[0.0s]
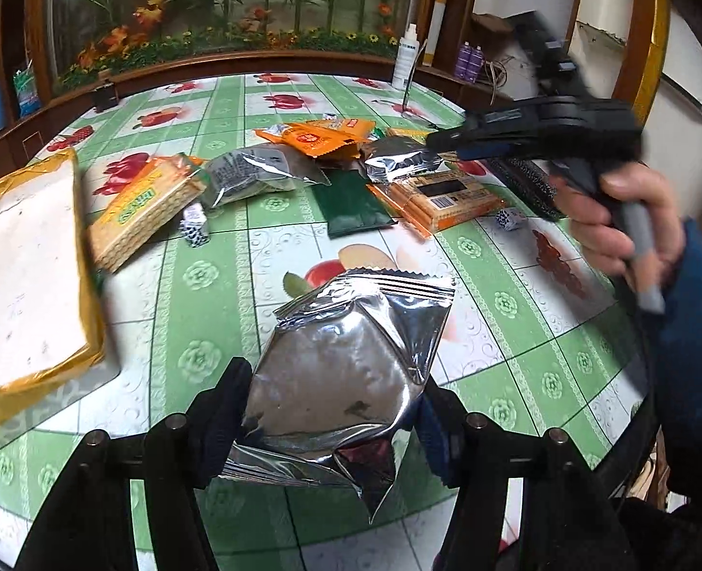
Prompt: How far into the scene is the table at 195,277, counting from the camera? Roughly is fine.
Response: About 167 millimeters.

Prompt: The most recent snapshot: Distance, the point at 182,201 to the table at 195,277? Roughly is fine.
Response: About 53 millimeters.

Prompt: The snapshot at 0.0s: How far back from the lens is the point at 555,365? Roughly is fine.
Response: About 169 millimeters.

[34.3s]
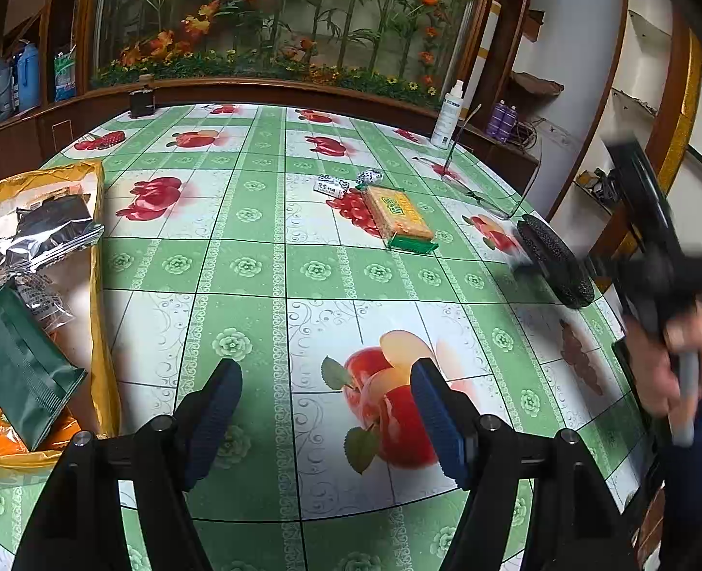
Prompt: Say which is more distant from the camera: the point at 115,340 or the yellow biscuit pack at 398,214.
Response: The yellow biscuit pack at 398,214.

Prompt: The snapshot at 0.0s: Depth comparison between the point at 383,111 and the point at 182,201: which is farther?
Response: The point at 383,111.

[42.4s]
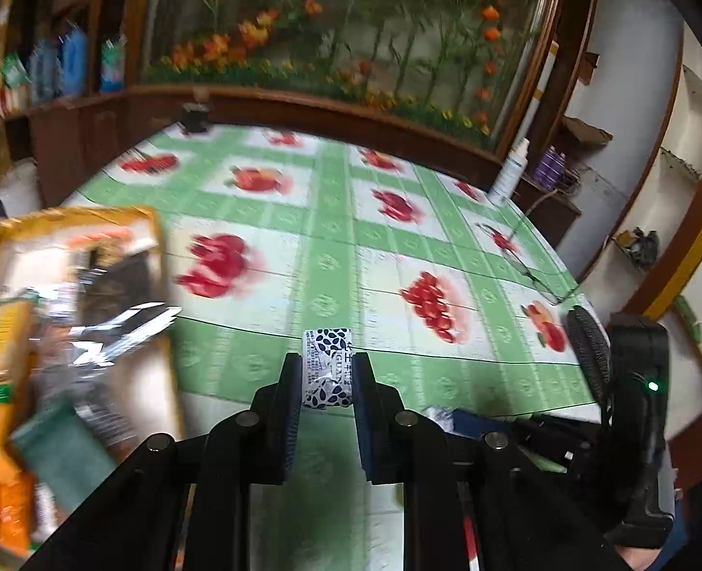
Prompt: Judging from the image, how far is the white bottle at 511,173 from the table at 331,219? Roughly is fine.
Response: About 465 millimeters.

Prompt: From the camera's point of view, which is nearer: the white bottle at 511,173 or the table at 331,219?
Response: The table.

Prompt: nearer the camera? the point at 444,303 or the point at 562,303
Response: The point at 444,303.

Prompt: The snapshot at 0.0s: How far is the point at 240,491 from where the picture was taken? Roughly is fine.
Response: About 100 millimeters.

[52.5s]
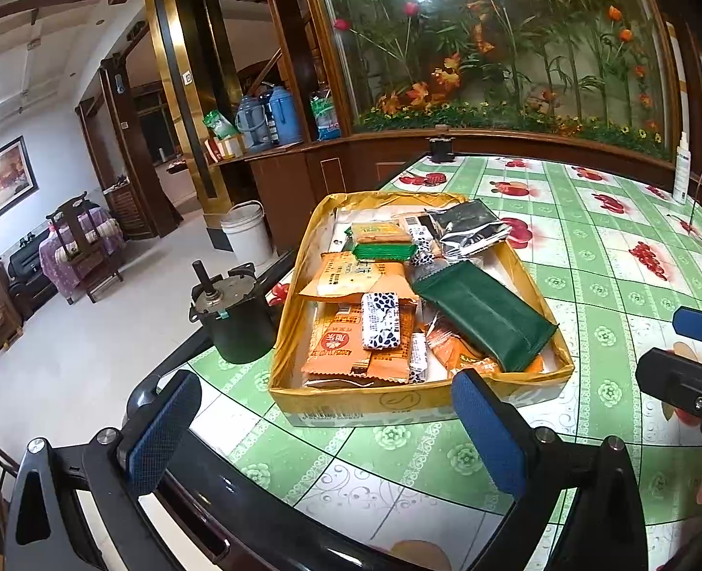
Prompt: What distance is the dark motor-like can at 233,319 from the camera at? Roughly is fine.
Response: About 208 millimeters.

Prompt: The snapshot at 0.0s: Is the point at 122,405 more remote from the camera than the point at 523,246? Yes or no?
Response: No.

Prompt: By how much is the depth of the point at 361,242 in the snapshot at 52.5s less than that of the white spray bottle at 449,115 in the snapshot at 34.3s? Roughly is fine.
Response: 343 millimeters.

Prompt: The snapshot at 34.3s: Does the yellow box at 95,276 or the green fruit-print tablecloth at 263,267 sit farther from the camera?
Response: The green fruit-print tablecloth.

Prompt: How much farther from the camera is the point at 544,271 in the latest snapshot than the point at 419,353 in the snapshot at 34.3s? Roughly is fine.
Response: 76 millimeters.

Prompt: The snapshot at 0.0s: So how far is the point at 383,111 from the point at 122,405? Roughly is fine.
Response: About 506 millimeters.

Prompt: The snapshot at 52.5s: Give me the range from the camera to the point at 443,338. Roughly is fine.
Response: About 200 millimeters.

